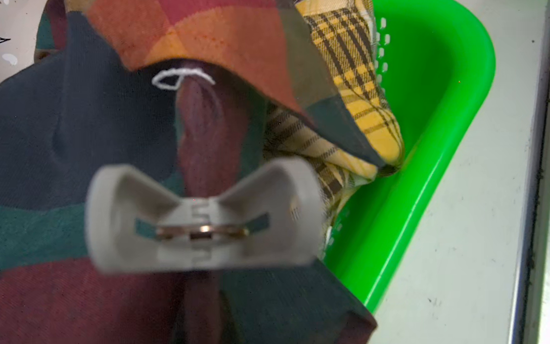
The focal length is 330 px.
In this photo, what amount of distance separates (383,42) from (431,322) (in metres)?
0.172

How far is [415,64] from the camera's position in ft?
0.783

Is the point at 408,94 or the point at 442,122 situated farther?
the point at 408,94

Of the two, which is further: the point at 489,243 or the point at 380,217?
the point at 489,243

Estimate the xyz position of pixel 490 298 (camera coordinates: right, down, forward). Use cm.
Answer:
(12.2, 6.7, 24.6)

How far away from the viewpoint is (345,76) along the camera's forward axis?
22.3 centimetres

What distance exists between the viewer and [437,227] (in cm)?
26.7

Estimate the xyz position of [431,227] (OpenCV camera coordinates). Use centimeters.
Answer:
(10.2, 3.3, 26.7)

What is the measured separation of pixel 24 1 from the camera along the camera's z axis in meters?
0.535

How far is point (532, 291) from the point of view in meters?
0.245

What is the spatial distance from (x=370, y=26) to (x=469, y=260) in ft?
0.507

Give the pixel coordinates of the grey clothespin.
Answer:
(202,222)

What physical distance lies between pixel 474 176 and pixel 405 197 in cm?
12.3

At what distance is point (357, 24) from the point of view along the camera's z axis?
0.233 metres

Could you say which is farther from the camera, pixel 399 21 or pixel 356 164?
pixel 399 21

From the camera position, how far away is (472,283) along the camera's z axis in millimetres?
250

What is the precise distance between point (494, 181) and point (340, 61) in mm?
135

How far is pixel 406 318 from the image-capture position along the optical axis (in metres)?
0.248
